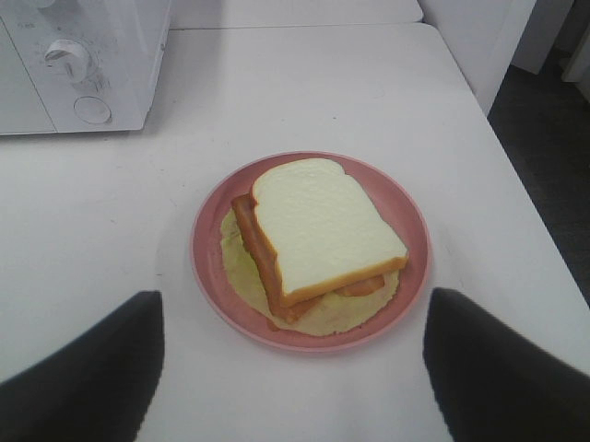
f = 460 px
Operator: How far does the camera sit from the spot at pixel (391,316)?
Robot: Roughly 36.2 cm from the viewpoint.
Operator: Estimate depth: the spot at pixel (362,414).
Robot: Depth: 33.3 cm.
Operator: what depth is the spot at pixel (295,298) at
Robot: That's 34.7 cm.
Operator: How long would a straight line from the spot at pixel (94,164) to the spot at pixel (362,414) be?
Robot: That's roughly 36.9 cm.
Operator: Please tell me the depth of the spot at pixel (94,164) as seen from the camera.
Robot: That's 50.1 cm.
